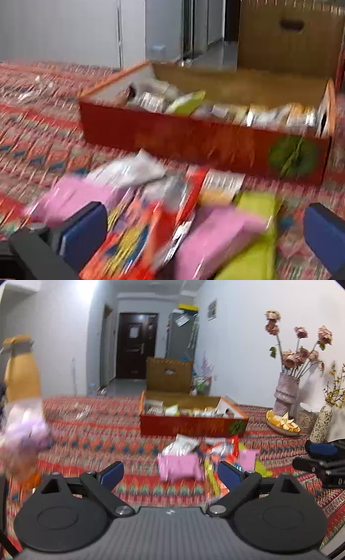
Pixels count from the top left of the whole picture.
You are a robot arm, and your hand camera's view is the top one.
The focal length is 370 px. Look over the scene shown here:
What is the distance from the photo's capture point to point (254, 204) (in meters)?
0.349

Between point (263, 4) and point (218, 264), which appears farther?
point (263, 4)

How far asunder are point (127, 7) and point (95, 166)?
8.878 ft

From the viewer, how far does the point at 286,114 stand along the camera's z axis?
0.557 meters

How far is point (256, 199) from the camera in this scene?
1.159 feet

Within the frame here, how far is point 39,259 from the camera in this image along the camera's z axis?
0.077 meters

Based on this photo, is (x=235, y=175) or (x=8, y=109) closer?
(x=235, y=175)

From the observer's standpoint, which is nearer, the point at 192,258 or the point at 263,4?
the point at 192,258

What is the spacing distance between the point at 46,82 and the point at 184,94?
12.88 inches

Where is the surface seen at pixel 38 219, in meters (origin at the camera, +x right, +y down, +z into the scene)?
(-0.136, 0.081, 0.350)

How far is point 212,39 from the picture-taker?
462.9 centimetres

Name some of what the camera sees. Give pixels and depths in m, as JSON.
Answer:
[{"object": "red-orange packet", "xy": [136, 240], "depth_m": 0.277}, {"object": "yellow-green packet", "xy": [249, 252], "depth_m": 0.285}, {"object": "open orange-red cardboard box", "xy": [205, 137], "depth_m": 0.426}, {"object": "pink packet", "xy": [213, 241], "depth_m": 0.280}]

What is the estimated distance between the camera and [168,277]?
0.940 feet

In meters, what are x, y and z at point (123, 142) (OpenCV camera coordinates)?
(-0.064, 0.003, 0.477)

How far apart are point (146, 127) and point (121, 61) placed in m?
2.788

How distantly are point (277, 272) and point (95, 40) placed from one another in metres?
3.115

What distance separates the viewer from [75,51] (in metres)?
3.269

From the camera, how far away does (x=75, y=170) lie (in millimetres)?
445
